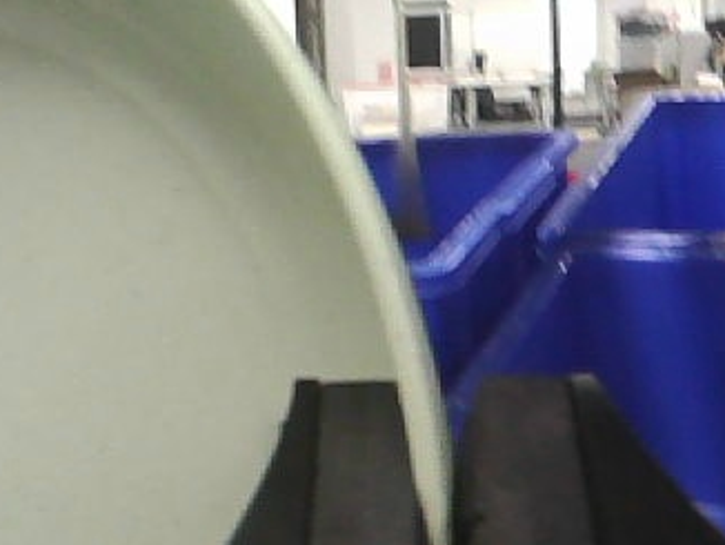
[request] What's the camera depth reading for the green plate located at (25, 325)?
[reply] Roughly 162 mm
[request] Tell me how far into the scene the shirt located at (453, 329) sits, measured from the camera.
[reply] Not in the image
